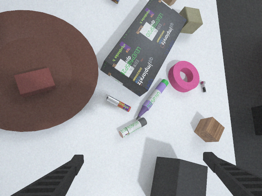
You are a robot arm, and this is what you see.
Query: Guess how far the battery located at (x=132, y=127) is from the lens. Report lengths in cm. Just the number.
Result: 28.7
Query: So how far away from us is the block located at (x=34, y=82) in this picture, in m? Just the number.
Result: 0.249
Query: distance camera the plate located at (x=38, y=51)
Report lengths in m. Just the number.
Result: 0.279
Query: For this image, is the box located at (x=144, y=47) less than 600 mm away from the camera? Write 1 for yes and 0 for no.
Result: 1
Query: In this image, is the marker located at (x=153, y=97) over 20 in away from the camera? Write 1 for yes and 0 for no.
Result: 0
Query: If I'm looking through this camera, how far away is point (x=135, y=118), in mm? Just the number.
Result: 308
